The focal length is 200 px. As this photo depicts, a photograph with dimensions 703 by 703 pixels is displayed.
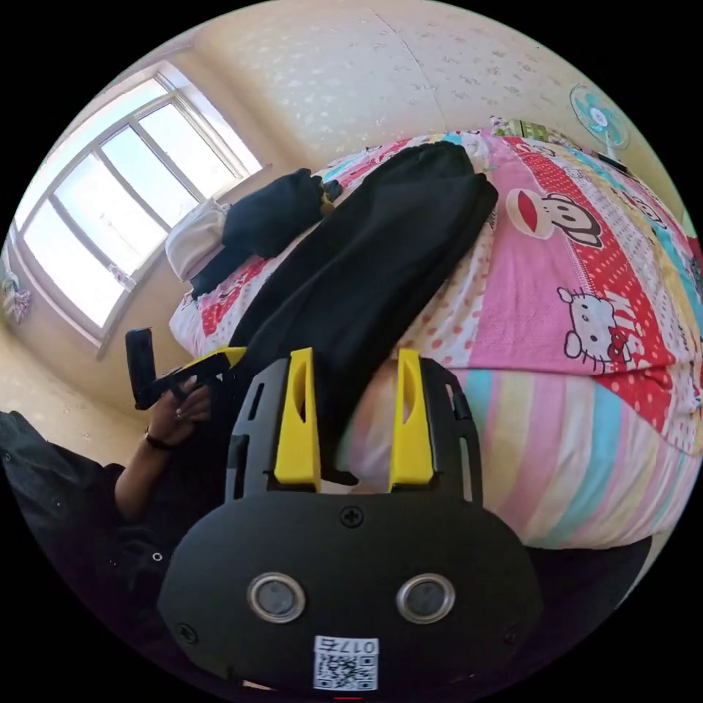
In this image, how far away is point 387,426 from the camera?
0.143 meters

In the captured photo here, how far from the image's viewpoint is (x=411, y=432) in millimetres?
73

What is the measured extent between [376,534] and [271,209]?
550 millimetres

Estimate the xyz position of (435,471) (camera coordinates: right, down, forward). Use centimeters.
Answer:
(3.0, 3.8, 6.0)

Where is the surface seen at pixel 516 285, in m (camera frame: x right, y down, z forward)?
(0.158, -0.069, 0.146)

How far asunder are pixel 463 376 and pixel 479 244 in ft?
0.580

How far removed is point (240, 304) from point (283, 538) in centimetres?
39.4

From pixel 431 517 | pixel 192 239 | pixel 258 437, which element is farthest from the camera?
pixel 192 239

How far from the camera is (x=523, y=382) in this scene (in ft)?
0.356

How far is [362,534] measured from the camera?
0.040m

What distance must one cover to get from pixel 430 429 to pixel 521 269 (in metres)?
0.205

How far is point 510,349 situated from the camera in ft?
0.403

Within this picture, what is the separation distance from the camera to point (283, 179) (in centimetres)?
36.8

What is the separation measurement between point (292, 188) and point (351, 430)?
1.663 ft

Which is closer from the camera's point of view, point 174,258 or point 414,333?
point 414,333

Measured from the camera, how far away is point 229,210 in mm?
398

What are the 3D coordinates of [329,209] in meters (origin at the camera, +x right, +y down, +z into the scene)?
(-0.046, -0.379, 0.434)

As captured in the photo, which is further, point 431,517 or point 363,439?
point 363,439

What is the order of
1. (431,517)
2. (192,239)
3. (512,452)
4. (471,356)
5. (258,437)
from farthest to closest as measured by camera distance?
(192,239) → (471,356) → (512,452) → (258,437) → (431,517)

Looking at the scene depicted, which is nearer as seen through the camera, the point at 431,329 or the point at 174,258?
the point at 431,329

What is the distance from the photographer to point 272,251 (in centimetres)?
43.7

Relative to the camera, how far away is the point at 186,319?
56.3 cm

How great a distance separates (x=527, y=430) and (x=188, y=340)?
0.704 metres
